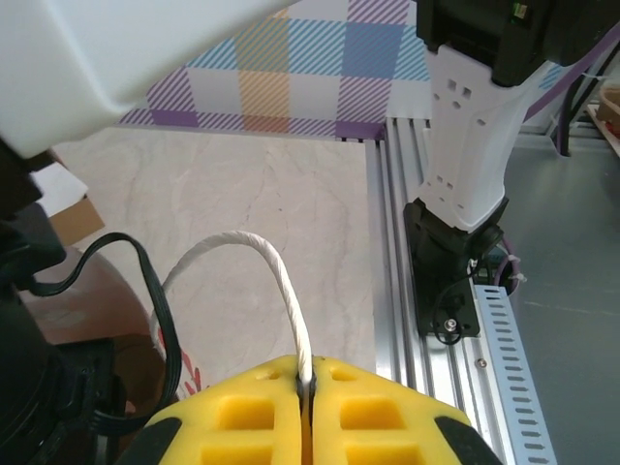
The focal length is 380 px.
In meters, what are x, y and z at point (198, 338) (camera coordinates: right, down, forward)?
(-0.120, 0.119, 0.429)

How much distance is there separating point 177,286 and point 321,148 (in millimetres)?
324

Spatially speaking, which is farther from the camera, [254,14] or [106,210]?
[106,210]

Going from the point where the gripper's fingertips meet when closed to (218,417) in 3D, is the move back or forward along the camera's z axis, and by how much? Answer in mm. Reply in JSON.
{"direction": "back", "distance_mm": 25}

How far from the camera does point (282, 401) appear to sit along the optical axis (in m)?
0.069

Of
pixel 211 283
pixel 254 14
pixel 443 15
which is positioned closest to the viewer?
pixel 254 14

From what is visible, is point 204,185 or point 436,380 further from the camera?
point 204,185

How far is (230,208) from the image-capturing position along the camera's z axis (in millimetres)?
549

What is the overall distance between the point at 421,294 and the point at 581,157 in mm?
428

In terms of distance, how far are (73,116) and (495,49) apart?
0.207 meters

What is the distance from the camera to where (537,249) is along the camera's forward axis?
52.5cm

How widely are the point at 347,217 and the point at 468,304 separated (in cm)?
19.6

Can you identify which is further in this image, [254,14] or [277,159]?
[277,159]

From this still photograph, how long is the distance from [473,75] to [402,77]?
1.498 feet

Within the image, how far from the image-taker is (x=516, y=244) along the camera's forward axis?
0.528 m

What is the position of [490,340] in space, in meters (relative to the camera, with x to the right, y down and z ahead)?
(0.215, 0.124, 0.437)

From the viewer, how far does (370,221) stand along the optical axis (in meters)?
0.546

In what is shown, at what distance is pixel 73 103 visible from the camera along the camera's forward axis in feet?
0.215

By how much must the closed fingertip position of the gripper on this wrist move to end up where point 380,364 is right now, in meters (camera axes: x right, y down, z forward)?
(0.082, 0.109, 0.324)

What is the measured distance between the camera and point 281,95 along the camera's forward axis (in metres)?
0.675

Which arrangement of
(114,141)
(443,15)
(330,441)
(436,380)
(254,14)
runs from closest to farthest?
(330,441)
(254,14)
(443,15)
(436,380)
(114,141)

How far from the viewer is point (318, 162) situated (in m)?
0.616

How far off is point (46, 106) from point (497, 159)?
0.971 ft

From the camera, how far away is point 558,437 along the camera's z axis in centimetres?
38.0

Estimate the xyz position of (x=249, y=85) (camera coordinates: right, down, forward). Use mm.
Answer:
(-96, -259, 664)

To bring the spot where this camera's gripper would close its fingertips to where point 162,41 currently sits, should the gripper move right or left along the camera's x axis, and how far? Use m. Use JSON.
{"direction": "left", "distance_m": 0.028}

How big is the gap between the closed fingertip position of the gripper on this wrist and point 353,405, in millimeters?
24
